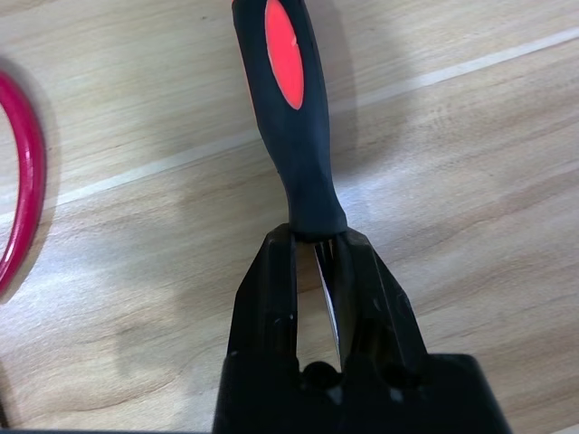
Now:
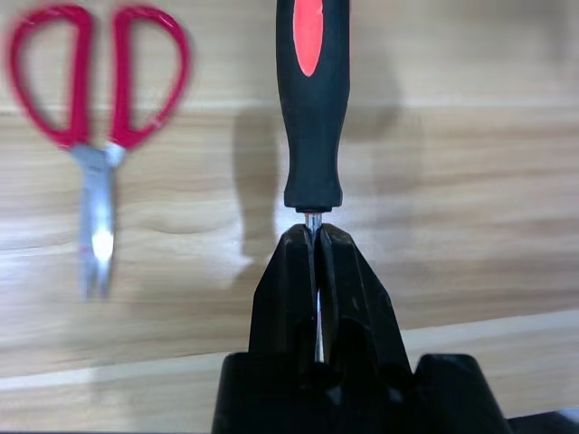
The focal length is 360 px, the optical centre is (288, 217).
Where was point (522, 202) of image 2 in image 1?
out of view
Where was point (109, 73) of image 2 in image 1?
out of view
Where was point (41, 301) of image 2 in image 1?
out of view
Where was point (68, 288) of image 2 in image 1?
out of view
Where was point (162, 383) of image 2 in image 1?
out of view
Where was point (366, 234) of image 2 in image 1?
hidden
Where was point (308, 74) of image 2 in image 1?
moved
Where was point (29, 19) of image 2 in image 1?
out of view
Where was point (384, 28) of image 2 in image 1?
out of view
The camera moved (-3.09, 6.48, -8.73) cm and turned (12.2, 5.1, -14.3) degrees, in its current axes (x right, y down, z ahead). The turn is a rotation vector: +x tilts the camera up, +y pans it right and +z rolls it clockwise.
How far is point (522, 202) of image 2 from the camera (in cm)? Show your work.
In image 1: out of view, so can't triangulate
Depth ≈ 21.7 cm
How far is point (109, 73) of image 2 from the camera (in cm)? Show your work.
In image 1: out of view, so can't triangulate
Depth ≈ 19.9 cm
